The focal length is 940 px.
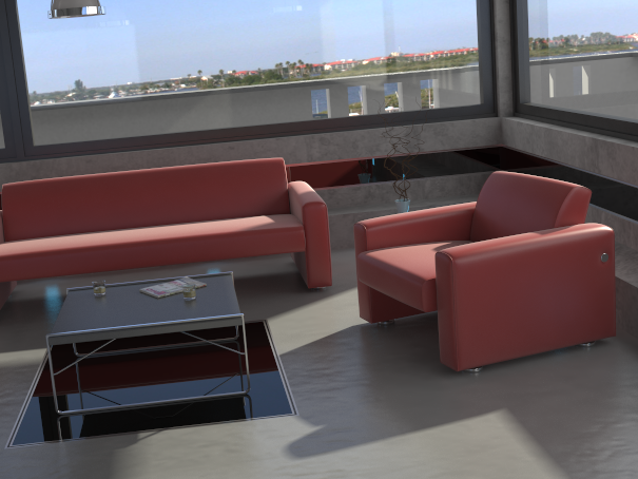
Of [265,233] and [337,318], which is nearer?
[337,318]

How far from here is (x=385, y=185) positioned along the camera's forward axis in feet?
27.4

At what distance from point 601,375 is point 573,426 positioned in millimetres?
671

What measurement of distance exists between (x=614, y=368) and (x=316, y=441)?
169 cm

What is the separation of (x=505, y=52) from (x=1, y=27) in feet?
14.2

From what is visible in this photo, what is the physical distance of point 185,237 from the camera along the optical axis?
647cm

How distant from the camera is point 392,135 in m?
8.26

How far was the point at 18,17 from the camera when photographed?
304 inches

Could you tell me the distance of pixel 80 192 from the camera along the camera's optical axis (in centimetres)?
714

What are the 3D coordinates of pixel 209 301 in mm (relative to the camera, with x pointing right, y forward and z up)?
(-610, 5176, -342)

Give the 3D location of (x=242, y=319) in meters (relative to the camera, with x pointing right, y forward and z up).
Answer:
(-0.40, 4.82, -0.41)

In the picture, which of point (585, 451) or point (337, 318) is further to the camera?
point (337, 318)

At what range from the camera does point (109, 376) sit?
5.34 meters

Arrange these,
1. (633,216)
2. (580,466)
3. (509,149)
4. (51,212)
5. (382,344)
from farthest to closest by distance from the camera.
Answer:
(509,149)
(51,212)
(633,216)
(382,344)
(580,466)

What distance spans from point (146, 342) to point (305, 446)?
1.96 meters

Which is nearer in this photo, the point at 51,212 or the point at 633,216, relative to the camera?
the point at 633,216

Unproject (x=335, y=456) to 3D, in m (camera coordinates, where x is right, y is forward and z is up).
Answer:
(0.07, 4.15, -0.95)

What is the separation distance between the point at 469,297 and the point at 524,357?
590 mm

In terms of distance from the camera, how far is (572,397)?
15.2 ft

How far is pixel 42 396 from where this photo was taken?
5087 mm

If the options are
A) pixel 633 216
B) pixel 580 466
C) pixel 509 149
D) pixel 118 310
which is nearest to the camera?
pixel 580 466

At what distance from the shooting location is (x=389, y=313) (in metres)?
5.88

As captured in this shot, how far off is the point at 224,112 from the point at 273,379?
11.8ft
